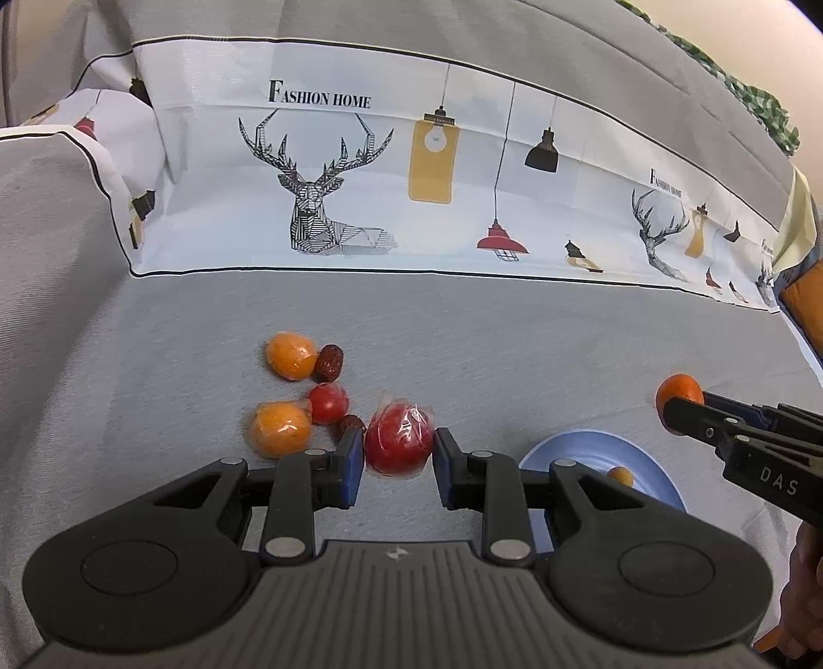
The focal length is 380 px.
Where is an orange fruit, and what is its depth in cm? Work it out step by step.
Pixel: (289, 354)
Endpoints: (265, 347), (315, 364)
Size in the image = √((315 − 265)² + (364 − 347)²) = 53 px
Actual size ≈ 4.1 cm
Distance = focal length × actual size / size in the image = 380 × 4.1 / 53 = 29.4 cm
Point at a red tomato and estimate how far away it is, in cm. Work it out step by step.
Pixel: (329, 400)
Endpoints: (325, 383), (332, 423)
Size in the image = √((332 − 325)² + (423 − 383)²) = 41 px
Actual size ≈ 2.9 cm
Distance = focal length × actual size / size in the image = 380 × 2.9 / 41 = 26.9 cm
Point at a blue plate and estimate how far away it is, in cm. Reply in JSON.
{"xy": [595, 449], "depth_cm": 28.9}
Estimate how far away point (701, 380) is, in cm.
40.8
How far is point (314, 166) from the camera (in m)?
0.43
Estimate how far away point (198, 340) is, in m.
0.29
